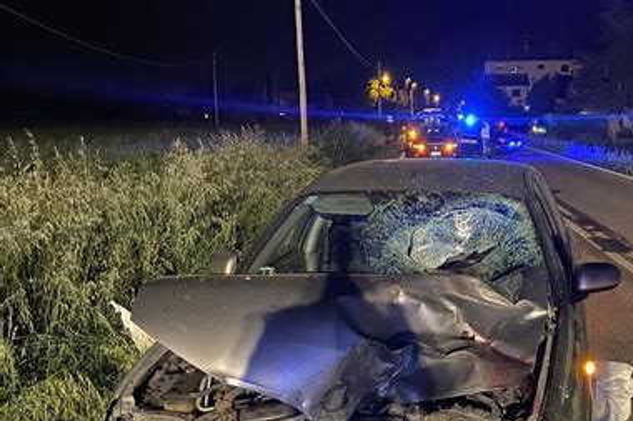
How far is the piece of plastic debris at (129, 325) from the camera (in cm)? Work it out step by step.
Edge pixels: (110, 302), (148, 349)
Physical span ≈ 39.7 cm
Apparent span = sqrt((148 - 110)^2 + (349 - 302)^2) = 60 px
Focal length ≈ 750 px
Distance = focal length * physical span / apparent span = 750 * 39.7 / 60 = 496.3 cm
